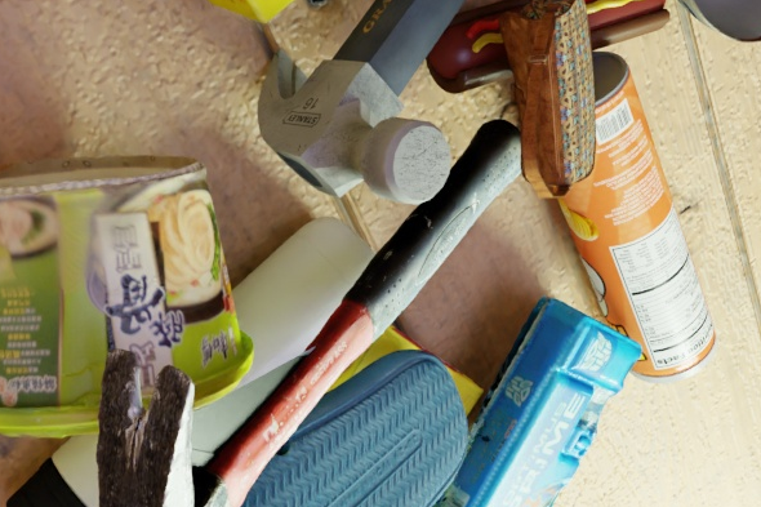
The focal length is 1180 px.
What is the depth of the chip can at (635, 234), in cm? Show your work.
Opposite edges: (593, 51), (696, 368)
True size across the view ≈ 20.0 cm
Size in pixels = √((696 − 593)² + (368 − 51)²) = 333 px
Depth = focal length × true size / size in pixels = 1180 × 20.0 / 333 = 70.9 cm
